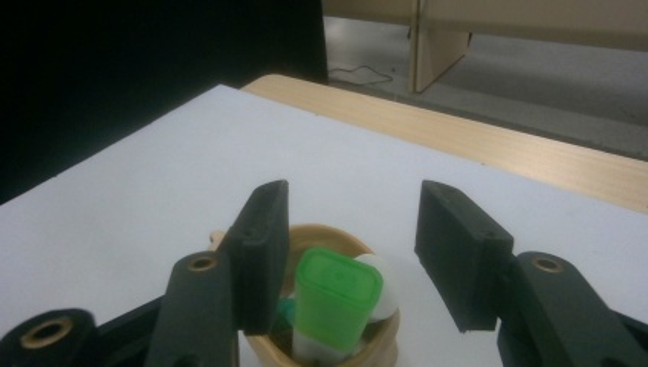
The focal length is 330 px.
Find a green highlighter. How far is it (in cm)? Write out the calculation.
Position in the image: (338, 282)
Endpoints: (296, 306), (374, 308)
Apparent size = √((374 - 296)² + (308 - 306)²) = 78 px
Actual size ≈ 2.3 cm
Distance = focal length × actual size / apparent size = 330 × 2.3 / 78 = 9.7 cm
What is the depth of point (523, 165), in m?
0.32
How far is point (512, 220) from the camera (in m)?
0.25
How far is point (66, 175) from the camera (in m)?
0.38
